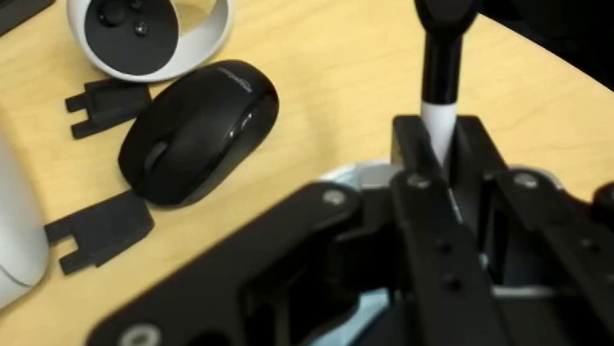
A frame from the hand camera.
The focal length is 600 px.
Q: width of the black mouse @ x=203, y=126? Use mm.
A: 59 millimeters, roughly.
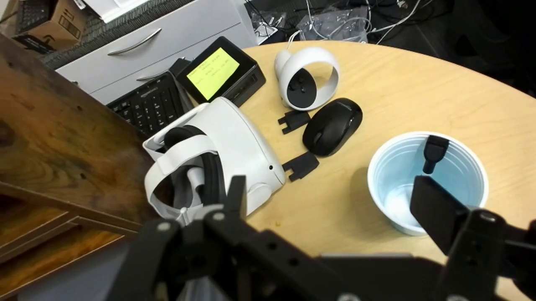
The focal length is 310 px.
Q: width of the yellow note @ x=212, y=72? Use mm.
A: 78 millimeters, roughly.
